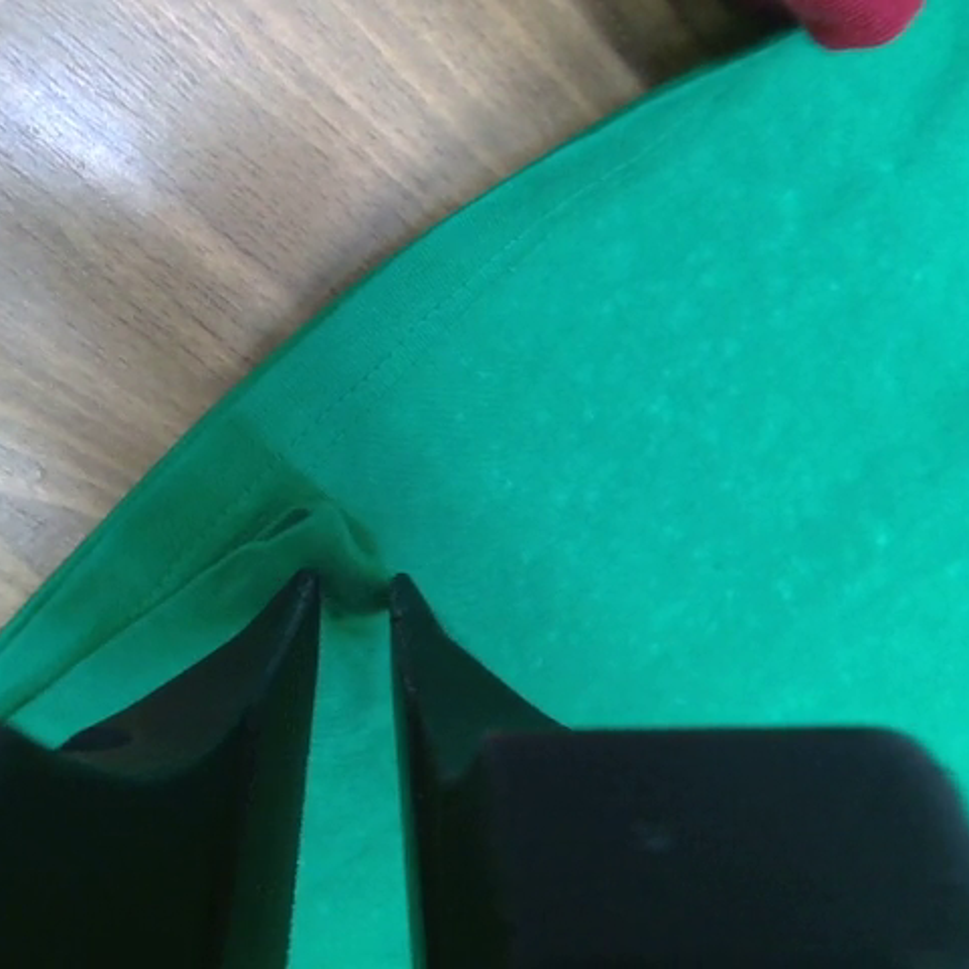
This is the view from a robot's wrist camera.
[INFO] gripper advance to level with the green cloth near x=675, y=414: 3.5 centimetres
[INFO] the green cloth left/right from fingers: Right 6.6 centimetres
